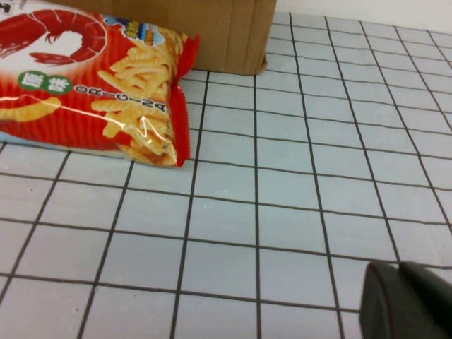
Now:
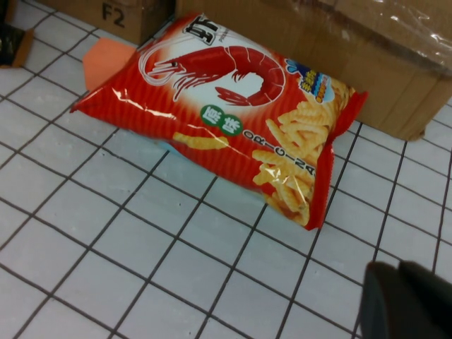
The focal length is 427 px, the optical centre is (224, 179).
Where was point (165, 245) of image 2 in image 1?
[24, 234]
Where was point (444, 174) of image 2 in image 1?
[297, 91]
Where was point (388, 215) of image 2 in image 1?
[258, 137]
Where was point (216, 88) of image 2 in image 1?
[30, 54]
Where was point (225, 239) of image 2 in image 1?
[95, 206]
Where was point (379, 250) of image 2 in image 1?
[259, 168]
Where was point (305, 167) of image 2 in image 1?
[154, 105]
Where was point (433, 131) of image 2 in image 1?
[276, 61]
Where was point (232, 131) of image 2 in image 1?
[60, 90]
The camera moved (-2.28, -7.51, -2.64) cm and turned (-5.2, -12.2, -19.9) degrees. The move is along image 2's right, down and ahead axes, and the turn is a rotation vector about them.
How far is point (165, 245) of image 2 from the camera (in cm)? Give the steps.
Match in image 1: (24, 234)
Lens distortion: small
Corrected for the turn = (24, 234) rotated by (5.2, 12.2, 19.9) degrees = (125, 142)
Shift in y = 142 − 245 = -103 px
Pixels from centre = 142 − 179 = -37 px
Depth = (focal length × move down − pixels from centre × move ahead) ÷ shift = (427 × (-7.51) − (-37) × (-2.64)) ÷ (-103) = (-3206.77 − 97.68) ÷ (-103) = -3304.45 ÷ (-103) = 32.1 cm
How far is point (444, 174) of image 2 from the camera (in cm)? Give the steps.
Match in image 1: (297, 91)
Lens distortion: small
Corrected for the turn = (297, 91) rotated by (5.2, 12.2, 19.9) degrees = (432, 92)
Shift in y = 92 − 174 = -82 px
Pixels from centre = 92 − 179 = -87 px
Depth = (focal length × move down − pixels from centre × move ahead) ÷ shift = (427 × (-7.51) − (-87) × (-2.64)) ÷ (-82) = (-3206.77 − 229.68) ÷ (-82) = -3436.45 ÷ (-82) = 41.9 cm
